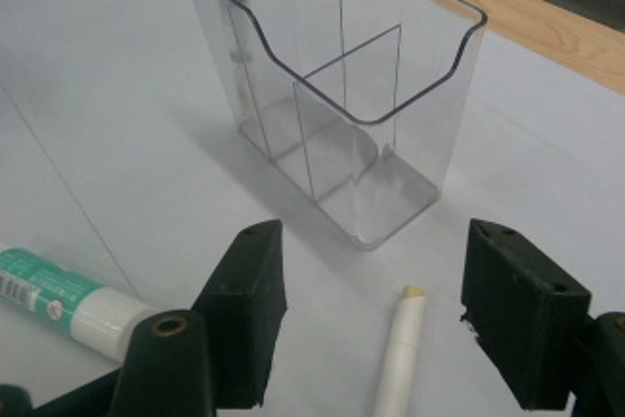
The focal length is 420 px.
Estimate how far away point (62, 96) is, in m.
0.297
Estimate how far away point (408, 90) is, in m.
0.202
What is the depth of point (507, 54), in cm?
29.4
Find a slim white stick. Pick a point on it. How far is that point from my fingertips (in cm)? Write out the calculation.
Where the fingertips would meet: pixel (370, 253), depth ≈ 11.2 cm
Slim white stick: pixel (396, 377), depth ≈ 17.0 cm
Ahead = object depth − fingertip depth = 17.0 − 11.2 = 5.8 cm
Right of the fingertips ≈ 1.5 cm
Down from the fingertips ≈ 5.4 cm
Straight-line distance = √(ahead² + right² + down²) = √(5.8² + 1.5² + 5.4²) = 8.1 cm
